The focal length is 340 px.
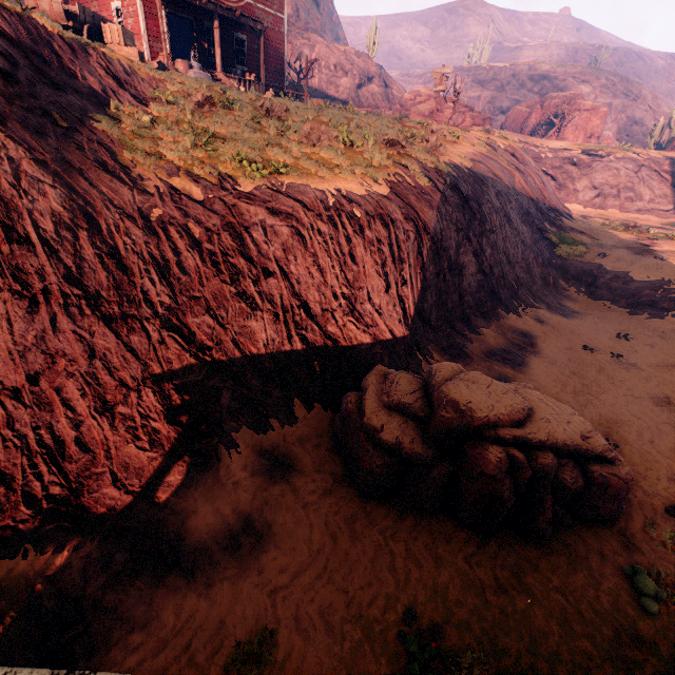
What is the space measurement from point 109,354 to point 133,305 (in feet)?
3.33

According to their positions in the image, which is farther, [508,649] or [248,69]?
[248,69]

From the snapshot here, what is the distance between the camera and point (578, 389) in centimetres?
1002

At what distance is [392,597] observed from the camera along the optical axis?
5.01 metres

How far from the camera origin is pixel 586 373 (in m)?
10.8

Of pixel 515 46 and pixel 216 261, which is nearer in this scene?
pixel 216 261

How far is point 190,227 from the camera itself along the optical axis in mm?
7492

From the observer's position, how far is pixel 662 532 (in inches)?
245

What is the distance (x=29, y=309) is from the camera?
5.57 meters

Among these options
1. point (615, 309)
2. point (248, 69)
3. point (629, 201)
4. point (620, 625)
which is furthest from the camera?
point (629, 201)

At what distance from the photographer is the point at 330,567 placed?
207 inches

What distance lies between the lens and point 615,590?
210 inches

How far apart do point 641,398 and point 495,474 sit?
25.9ft

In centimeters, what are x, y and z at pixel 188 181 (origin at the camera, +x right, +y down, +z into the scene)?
(-358, -373, 810)

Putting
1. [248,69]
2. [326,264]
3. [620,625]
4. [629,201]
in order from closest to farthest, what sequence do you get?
[620,625] < [326,264] < [248,69] < [629,201]

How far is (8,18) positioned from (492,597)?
16236mm

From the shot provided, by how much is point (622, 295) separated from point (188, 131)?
1923 cm

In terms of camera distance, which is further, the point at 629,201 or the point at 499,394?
the point at 629,201

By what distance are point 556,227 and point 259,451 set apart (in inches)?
827

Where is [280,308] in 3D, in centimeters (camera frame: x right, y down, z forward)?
(-138, -69, 809)

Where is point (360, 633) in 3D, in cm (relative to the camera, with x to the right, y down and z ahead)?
(31, 401, 458)

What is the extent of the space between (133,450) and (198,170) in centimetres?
668

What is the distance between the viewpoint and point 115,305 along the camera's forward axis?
6.27 metres
